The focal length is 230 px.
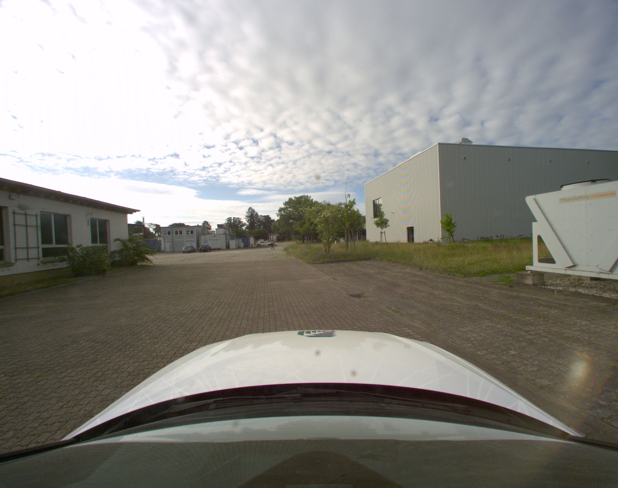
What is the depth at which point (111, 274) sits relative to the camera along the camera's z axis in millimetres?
12707

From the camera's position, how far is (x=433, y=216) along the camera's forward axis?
34600 millimetres

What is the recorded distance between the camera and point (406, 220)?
41.3m

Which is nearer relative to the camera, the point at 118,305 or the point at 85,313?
the point at 85,313

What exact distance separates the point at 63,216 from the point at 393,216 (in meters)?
44.2

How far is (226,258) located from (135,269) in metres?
9.06

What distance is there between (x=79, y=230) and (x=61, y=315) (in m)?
10.0

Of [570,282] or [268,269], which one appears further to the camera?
[268,269]

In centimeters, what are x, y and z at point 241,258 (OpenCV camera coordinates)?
(-709, 155, 2277)

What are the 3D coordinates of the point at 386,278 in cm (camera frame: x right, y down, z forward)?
(282, 137, 893)

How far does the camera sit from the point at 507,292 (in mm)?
5981

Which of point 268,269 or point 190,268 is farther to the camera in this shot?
point 190,268

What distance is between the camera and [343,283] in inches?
335

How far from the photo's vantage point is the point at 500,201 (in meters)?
35.0

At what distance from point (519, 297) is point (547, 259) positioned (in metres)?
1.97

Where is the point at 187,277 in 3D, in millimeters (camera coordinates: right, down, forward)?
(-6016, 1640, 11094)

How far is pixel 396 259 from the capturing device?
1307 centimetres

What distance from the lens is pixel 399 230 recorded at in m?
43.4

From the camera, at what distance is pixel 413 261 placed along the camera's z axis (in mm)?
12022

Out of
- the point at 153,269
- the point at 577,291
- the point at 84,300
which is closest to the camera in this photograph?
the point at 577,291

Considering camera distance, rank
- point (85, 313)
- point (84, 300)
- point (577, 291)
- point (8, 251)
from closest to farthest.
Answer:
point (577, 291)
point (85, 313)
point (84, 300)
point (8, 251)

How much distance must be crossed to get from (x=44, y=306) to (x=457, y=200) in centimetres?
3996

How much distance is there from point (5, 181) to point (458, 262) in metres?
18.5
